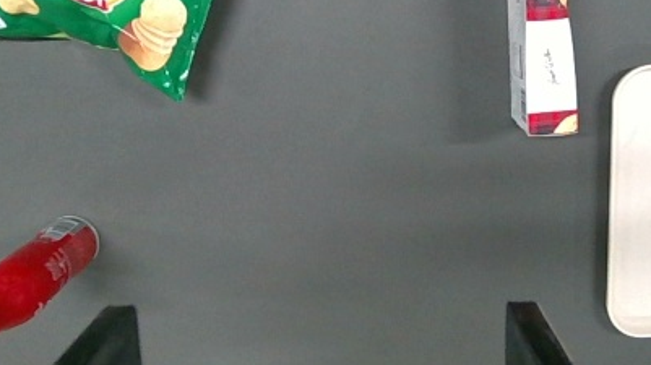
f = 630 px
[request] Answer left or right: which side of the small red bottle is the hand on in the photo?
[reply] Right.
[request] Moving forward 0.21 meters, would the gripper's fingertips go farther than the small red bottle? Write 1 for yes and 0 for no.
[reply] 0
